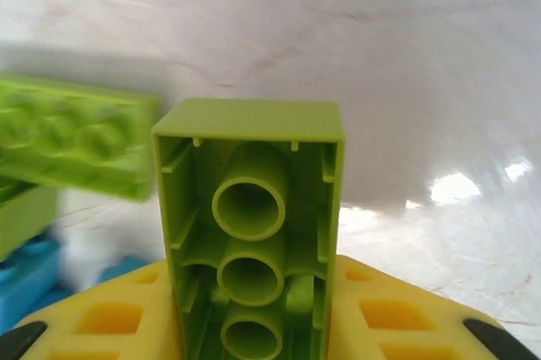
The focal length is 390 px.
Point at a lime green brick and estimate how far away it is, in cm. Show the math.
Pixel: (49, 133)
Edge pixels: (48, 185), (64, 82)
Size in pixels = sqrt((64 - 48)**2 + (185 - 82)**2) = 104 px
Real size ~ 3.3 cm
Depth = focal length * real size / size in pixels = 390 * 3.3 / 104 = 12.4 cm
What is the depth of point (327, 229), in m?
0.073
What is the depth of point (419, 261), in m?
0.114
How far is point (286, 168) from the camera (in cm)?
8.0
